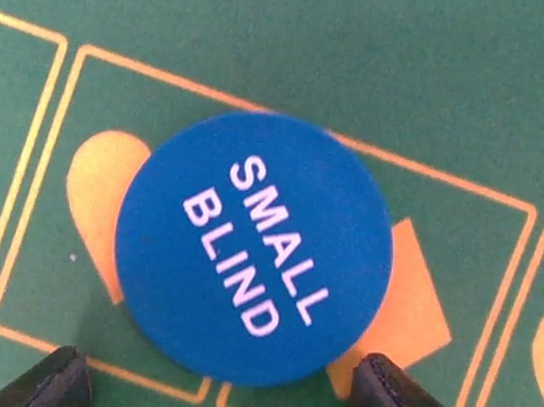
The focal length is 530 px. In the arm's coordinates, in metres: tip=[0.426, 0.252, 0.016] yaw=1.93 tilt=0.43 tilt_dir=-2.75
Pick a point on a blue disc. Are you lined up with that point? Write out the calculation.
Blue disc: pixel (253, 250)
Going straight down, the gripper lands at: (225, 380)
Gap right in the image ≈ 0.005 m
Gap up in the image ≈ 0.024 m
Image right, in the arm's axes = (cos(yaw), sin(yaw)) = (cos(1.93), sin(1.93)) = (-0.352, 0.936)
Image up, in the arm's axes = (-sin(yaw), cos(yaw)) = (-0.936, -0.352)
Move = gap right × image right + gap up × image up = 0.005 × (-0.352, 0.936) + 0.024 × (-0.936, -0.352) = (-0.024, -0.004) m
Goal = tip + move = (0.426, 0.252) + (-0.024, -0.004) = (0.402, 0.248) m
Length of the move = √((-0.024)² + (-0.004)²) = 0.024 m
Lined up (within 0.02 m)? 0.024 ≥ 0.02, so no
